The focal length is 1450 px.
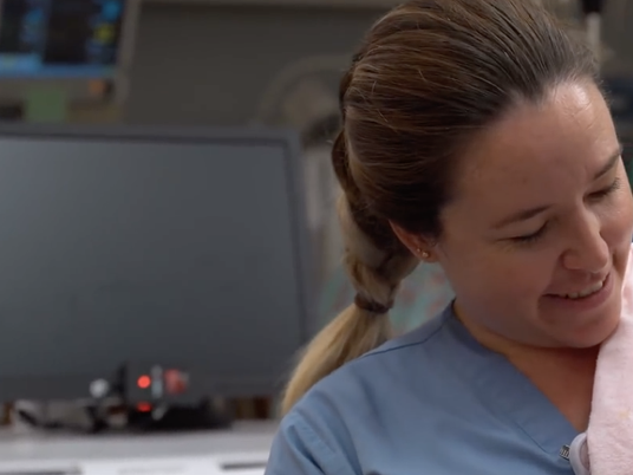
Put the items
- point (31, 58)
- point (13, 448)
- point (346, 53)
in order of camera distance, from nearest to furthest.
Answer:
point (13, 448)
point (31, 58)
point (346, 53)

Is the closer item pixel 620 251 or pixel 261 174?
pixel 620 251

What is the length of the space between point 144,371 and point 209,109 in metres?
1.54

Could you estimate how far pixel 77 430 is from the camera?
8.79 ft

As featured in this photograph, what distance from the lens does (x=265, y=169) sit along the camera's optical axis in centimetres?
266

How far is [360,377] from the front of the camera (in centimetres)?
128

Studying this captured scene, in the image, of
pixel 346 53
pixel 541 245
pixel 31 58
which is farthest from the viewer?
pixel 346 53

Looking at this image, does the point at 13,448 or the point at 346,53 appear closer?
the point at 13,448

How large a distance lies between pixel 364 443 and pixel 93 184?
1.46 metres

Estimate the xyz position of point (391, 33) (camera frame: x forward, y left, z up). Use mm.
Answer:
(1227, -63, 172)

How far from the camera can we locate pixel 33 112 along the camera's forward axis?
136 inches

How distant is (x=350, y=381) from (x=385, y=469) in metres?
0.12

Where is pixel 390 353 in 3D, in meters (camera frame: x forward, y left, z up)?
(1.31, -0.07, -0.10)

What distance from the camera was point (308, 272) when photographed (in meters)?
2.66

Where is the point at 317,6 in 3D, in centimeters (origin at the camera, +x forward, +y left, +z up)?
(405, 0, 64)

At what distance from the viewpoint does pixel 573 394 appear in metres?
1.26

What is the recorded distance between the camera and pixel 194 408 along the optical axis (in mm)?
2749

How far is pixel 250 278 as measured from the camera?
8.62 feet

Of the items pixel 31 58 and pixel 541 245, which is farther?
pixel 31 58

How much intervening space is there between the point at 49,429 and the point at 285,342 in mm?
471

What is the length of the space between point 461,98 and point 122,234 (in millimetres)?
1487

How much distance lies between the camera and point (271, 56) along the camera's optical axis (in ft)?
13.2

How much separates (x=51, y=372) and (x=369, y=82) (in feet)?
4.66
